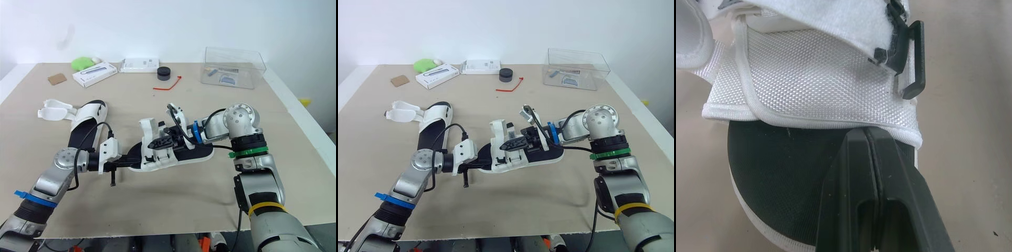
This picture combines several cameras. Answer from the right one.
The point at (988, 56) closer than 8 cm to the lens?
no
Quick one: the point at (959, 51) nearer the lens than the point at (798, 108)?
no
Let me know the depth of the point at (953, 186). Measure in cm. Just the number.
10.3
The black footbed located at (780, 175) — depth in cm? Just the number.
9.6
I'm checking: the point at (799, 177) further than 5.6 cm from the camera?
yes
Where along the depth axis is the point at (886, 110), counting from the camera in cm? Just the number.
9.5
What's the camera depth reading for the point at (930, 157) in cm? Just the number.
11.2
